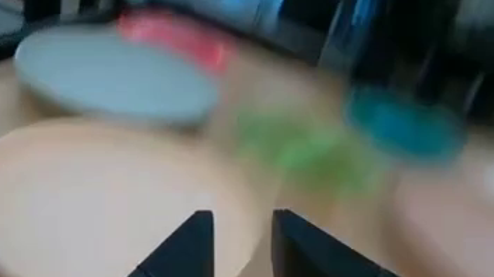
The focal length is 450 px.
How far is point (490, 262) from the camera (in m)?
0.443
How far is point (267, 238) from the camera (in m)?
0.368
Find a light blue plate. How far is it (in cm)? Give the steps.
Position in the image: (108, 76)
Endpoints: (14, 59), (216, 87)
Apparent size = sqrt((216 - 14)^2 + (87 - 59)^2) = 204 px
Actual size: about 23.1 cm
Depth = focal length * actual size / apparent size = 450 * 23.1 / 204 = 51.0 cm
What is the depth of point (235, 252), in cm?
33.6
